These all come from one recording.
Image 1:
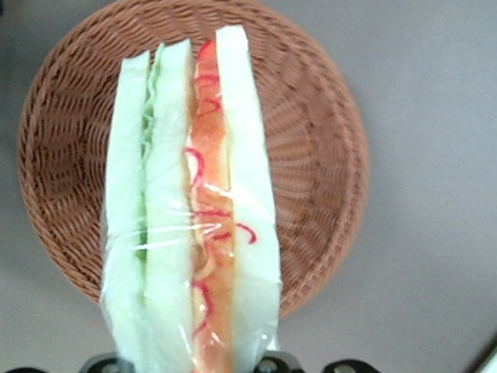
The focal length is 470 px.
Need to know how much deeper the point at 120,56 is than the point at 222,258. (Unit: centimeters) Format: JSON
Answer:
{"result_cm": 27.6}
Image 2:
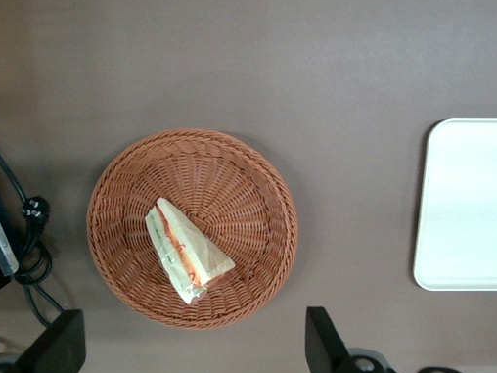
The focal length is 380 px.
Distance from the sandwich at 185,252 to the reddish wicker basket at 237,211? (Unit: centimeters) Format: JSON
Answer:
{"result_cm": 10.5}
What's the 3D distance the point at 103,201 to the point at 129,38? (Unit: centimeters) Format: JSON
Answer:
{"result_cm": 22.7}
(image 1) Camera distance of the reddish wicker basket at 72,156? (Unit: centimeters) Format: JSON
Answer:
{"result_cm": 43.2}
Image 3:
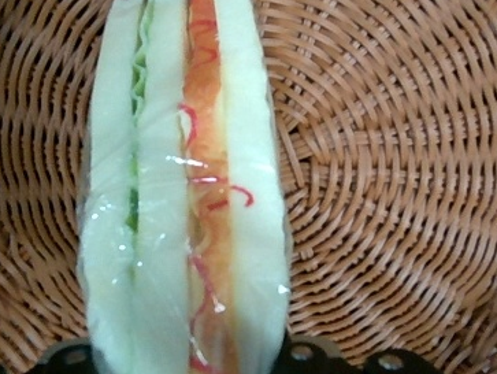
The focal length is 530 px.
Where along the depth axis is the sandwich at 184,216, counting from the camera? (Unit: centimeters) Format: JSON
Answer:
{"result_cm": 12.7}
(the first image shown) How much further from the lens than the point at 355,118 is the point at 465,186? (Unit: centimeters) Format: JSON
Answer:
{"result_cm": 6.1}
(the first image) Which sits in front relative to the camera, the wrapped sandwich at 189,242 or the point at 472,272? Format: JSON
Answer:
{"result": "wrapped sandwich at 189,242"}
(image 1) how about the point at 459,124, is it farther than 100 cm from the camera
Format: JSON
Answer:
{"result": false}
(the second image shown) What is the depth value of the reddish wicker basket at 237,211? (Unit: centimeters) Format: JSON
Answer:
{"result_cm": 55.6}
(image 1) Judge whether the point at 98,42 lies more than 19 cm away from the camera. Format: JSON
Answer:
{"result": true}
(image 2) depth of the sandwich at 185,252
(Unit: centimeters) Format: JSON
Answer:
{"result_cm": 48.7}
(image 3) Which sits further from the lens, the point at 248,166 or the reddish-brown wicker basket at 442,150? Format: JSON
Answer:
{"result": "reddish-brown wicker basket at 442,150"}
